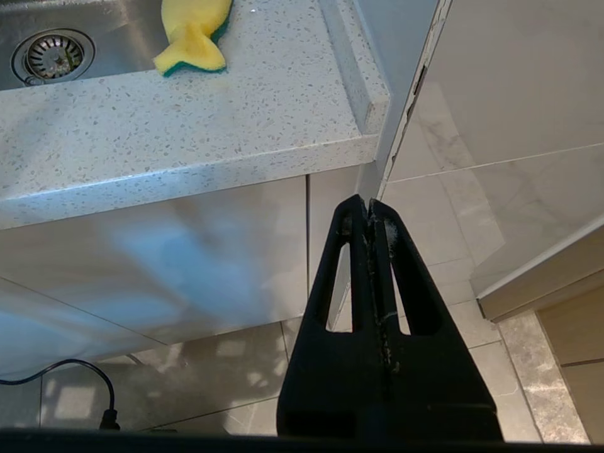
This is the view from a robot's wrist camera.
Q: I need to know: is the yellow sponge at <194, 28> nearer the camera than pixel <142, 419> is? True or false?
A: true
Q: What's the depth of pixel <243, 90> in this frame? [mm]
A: 321
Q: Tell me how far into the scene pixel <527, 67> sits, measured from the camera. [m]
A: 0.235
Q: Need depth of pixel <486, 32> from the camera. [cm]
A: 20.3
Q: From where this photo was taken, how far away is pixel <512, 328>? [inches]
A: 38.1
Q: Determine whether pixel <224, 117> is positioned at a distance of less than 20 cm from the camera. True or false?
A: false
